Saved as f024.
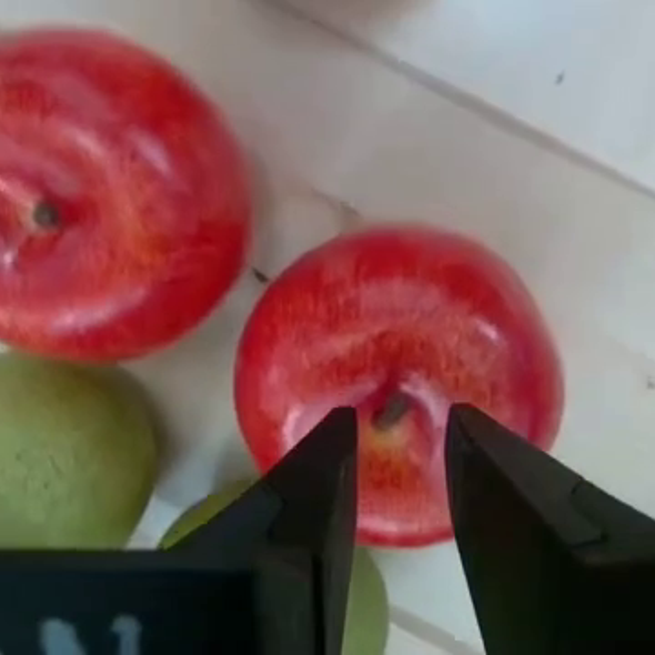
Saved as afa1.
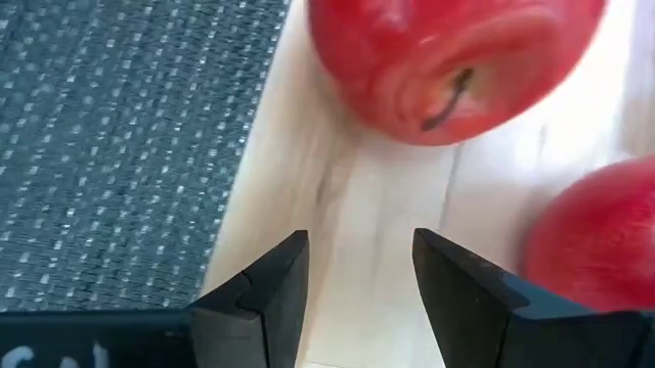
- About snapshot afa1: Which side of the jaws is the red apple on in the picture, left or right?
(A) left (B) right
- (B)
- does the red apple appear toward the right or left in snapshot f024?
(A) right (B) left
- (B)
